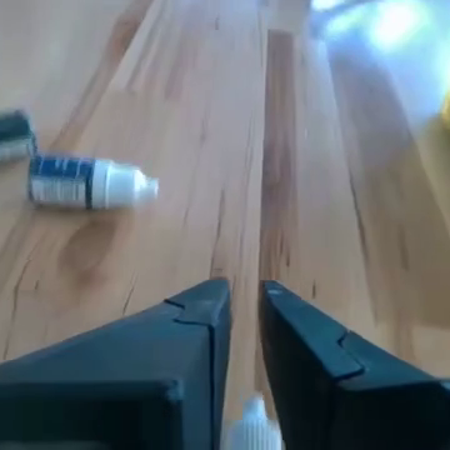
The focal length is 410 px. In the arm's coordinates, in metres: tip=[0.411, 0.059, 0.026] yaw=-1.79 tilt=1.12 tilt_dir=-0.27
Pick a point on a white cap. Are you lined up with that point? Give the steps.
White cap: pixel (254, 433)
Where the gripper would land if it went straight down: (230, 355)
Gap right in the picture ≈ 0.007 m
Gap up in the picture ≈ -0.023 m
Picture right, in the arm's axes = (cos(yaw), sin(yaw)) = (cos(-1.79), sin(-1.79)) = (-0.217, -0.976)
Picture up, in the arm's axes = (-sin(yaw), cos(yaw)) = (0.976, -0.217)
Move = gap right × picture right + gap up × picture up = 0.007 × (-0.217, -0.976) + (-0.023) × (0.976, -0.217) = (-0.024, -0.002) m
Target = tip + move = (0.411, 0.059) + (-0.024, -0.002) = (0.387, 0.057) m
Distance to move = √((-0.024)² + (-0.002)²) = 0.024 m
Lined up (within 0.02 m)? 0.024 ≥ 0.02, so no
